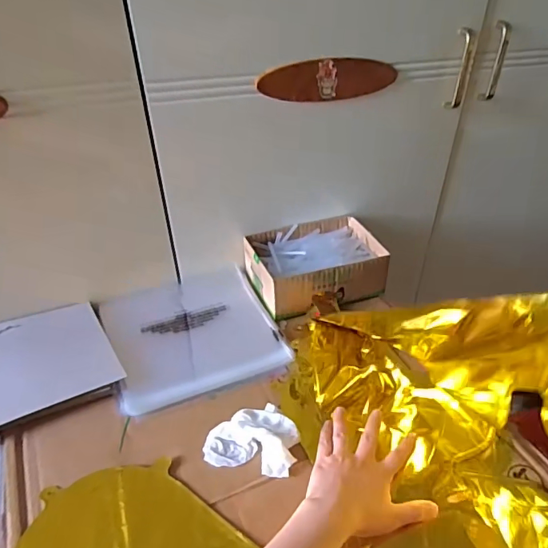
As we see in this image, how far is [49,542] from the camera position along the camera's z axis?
0.43 meters

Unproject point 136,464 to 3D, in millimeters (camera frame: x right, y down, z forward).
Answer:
(-142, 203, 493)

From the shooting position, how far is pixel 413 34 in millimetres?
688

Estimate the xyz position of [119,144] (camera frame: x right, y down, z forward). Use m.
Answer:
(-0.241, -0.201, 0.819)

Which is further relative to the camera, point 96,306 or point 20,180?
point 20,180

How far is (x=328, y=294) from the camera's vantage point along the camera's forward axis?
2.187 feet

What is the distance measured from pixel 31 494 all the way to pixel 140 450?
0.10 m

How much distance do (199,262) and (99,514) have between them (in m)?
0.37

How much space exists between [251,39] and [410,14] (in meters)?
0.23

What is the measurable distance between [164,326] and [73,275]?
0.27 m

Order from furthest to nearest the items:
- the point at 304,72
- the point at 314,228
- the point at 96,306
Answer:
the point at 314,228 > the point at 96,306 > the point at 304,72

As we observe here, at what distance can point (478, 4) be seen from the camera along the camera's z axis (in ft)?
2.15

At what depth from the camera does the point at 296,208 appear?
740 mm

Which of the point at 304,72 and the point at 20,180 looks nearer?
the point at 304,72

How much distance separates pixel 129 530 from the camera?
430 millimetres

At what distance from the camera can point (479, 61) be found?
2.314 feet

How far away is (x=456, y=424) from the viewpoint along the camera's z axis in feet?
1.70

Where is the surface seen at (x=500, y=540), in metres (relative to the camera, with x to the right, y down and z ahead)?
(0.217, 0.255, 0.402)

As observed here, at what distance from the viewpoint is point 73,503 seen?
1.495 feet

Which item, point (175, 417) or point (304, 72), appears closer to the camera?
point (175, 417)

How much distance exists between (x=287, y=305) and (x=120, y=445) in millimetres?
268

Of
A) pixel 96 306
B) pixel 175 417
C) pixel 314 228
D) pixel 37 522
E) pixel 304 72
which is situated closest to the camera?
pixel 37 522

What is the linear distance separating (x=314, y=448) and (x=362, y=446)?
5.2 centimetres
